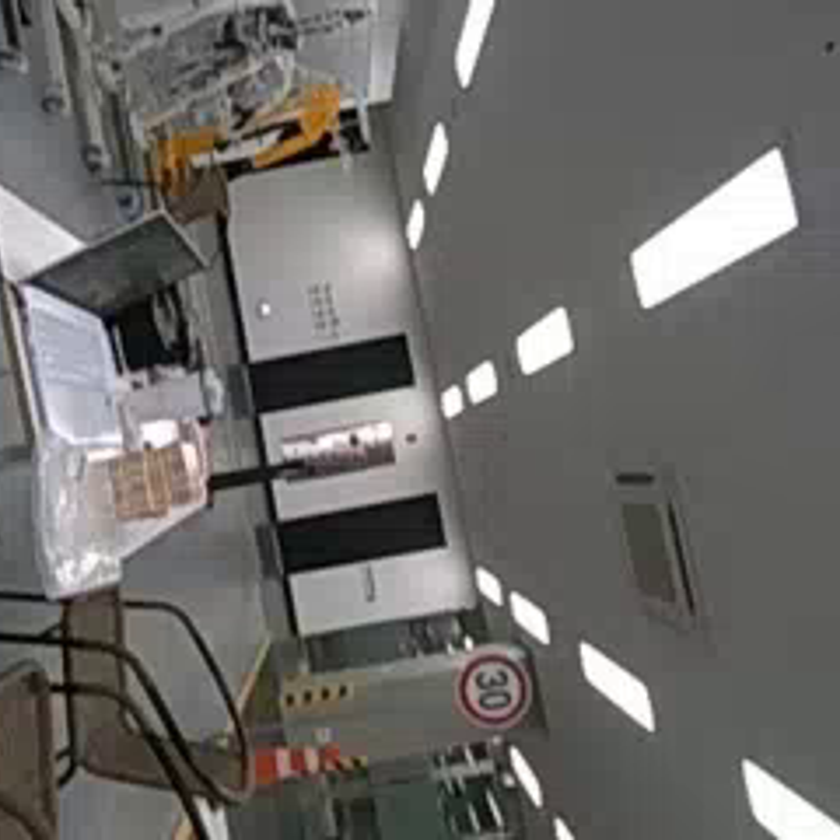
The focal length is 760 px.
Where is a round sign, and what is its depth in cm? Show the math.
Position in the image: (495, 680)
Opposite edges: (460, 691), (530, 691)
Apparent size = 530 - 460 = 70 px
Actual size ≈ 43.1 cm
Depth = focal length × actual size / apparent size = 760 × 43.1 / 70 = 467.9 cm
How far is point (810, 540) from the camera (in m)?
2.730
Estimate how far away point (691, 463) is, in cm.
352.1
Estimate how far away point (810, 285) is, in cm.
246.7
